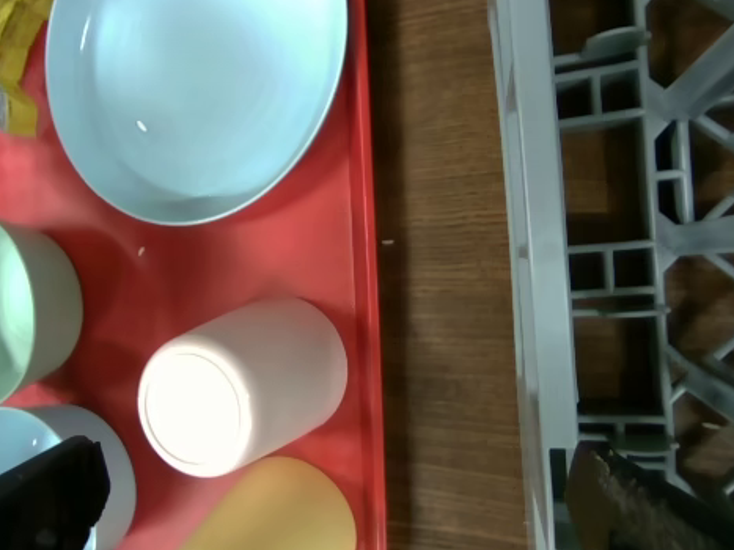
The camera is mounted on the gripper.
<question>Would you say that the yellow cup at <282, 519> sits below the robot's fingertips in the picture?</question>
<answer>Yes.</answer>
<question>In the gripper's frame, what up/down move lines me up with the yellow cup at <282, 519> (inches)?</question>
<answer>Move 5.0 in down.</answer>
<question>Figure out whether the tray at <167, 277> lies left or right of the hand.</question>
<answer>I'd say left.</answer>
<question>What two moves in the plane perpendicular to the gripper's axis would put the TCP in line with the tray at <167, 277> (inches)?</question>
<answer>Move 3.9 in left and 2.1 in down.</answer>
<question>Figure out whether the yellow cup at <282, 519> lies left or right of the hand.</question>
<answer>I'd say left.</answer>
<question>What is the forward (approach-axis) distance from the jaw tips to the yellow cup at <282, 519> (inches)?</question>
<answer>It's 3.7 in.</answer>
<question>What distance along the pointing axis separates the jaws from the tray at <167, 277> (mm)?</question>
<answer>201 mm along the approach axis.</answer>
